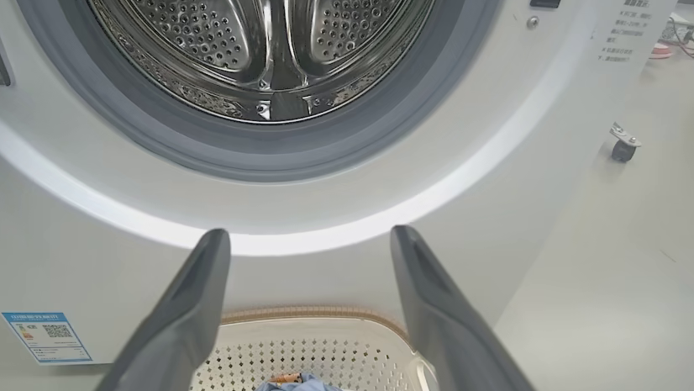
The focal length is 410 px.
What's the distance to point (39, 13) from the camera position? 257 mm
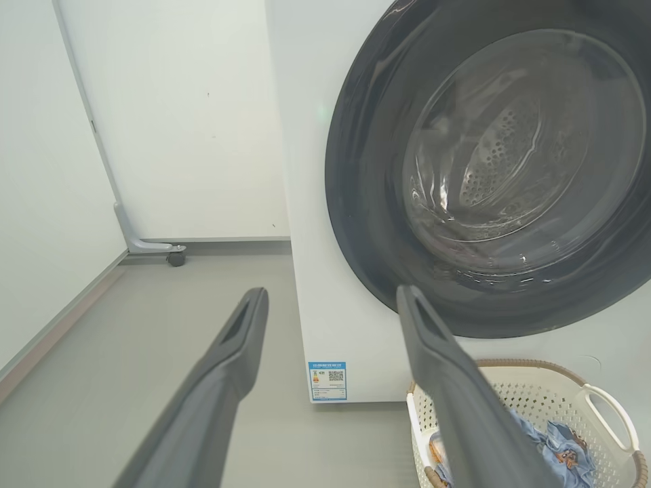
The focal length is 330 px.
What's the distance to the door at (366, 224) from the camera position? 420 mm
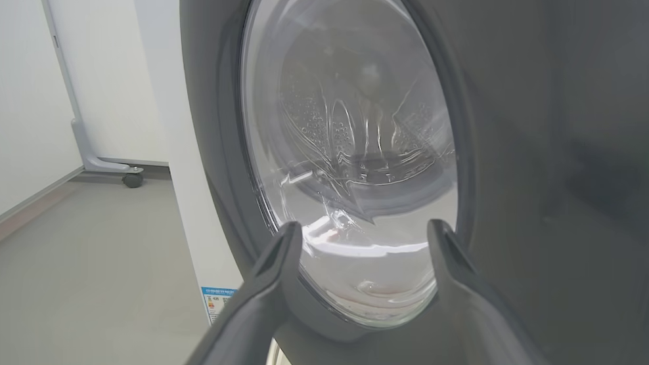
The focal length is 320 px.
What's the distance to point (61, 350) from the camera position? 615 mm
